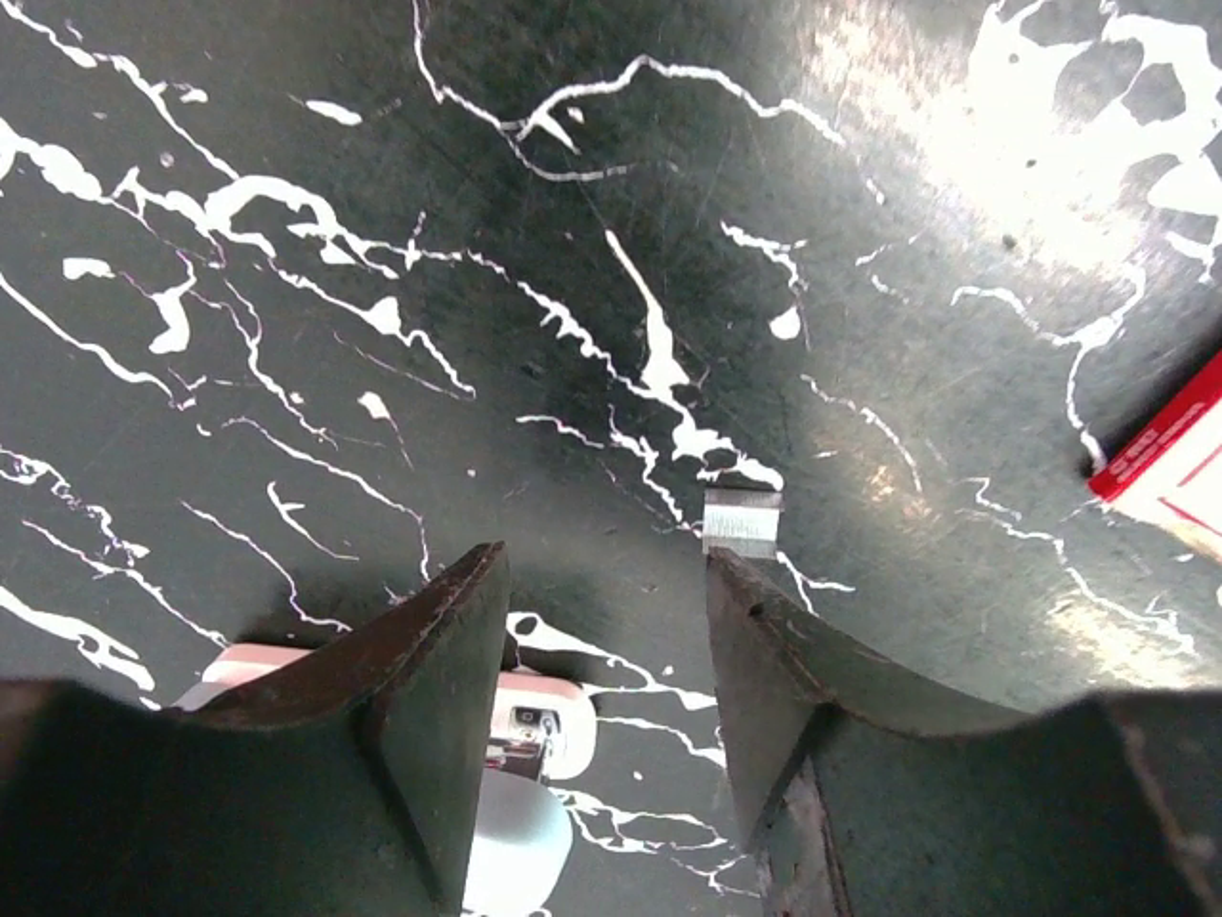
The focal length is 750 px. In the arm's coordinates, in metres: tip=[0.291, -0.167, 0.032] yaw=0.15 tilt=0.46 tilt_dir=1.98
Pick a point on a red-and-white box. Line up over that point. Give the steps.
Red-and-white box: pixel (1165, 478)
Going straight down, the gripper lands at: (618, 509)
Error right in the image: about 0.105 m
Error up in the image: about 0.021 m
Image right, in the arm's axes = (cos(yaw), sin(yaw)) = (cos(0.15), sin(0.15)) = (0.989, 0.149)
Image up, in the arm's axes = (-sin(yaw), cos(yaw)) = (-0.149, 0.989)
Move = error right * image right + error up * image up = 0.105 * (0.989, 0.149) + 0.021 * (-0.149, 0.989) = (0.101, 0.036) m
Target = tip + move = (0.291, -0.167) + (0.101, 0.036) = (0.392, -0.131) m
Distance to move = sqrt(0.101^2 + 0.036^2) = 0.107 m
Already lined up (within 0.02 m)? 0.107 >= 0.02, so no
